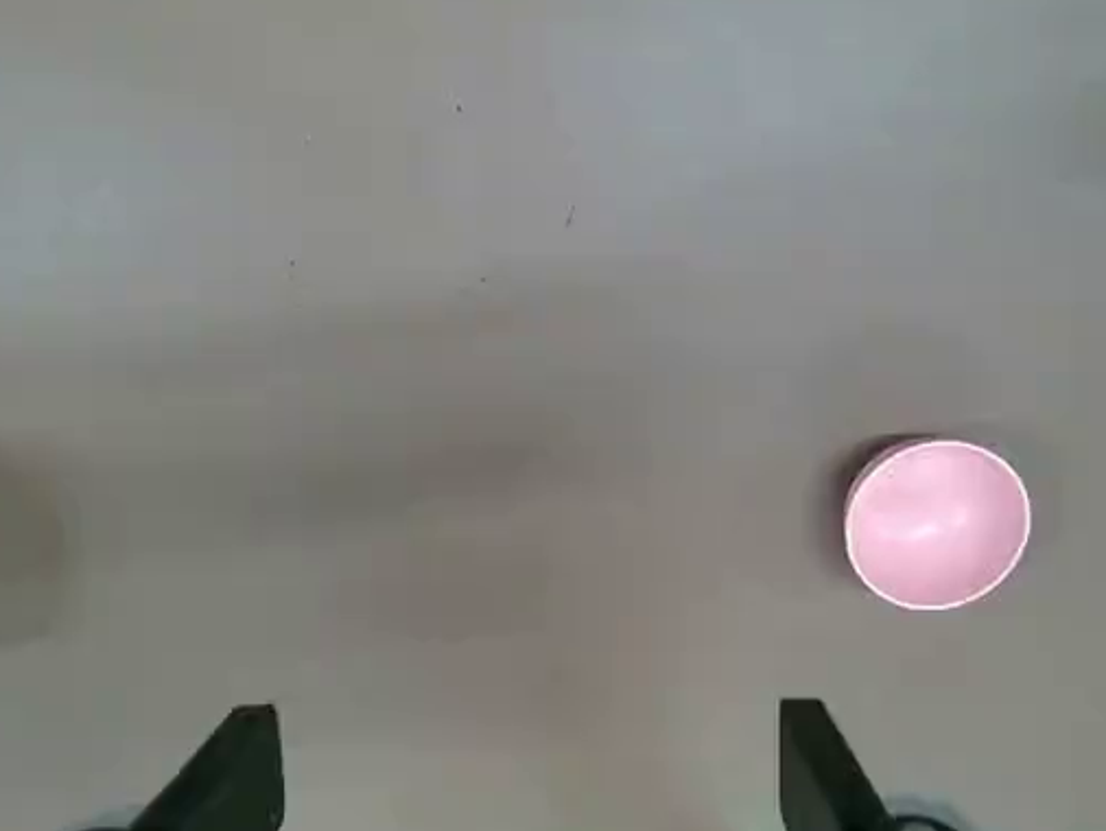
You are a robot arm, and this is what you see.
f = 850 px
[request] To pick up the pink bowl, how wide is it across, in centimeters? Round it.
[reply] 12
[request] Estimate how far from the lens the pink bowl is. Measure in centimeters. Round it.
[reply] 60
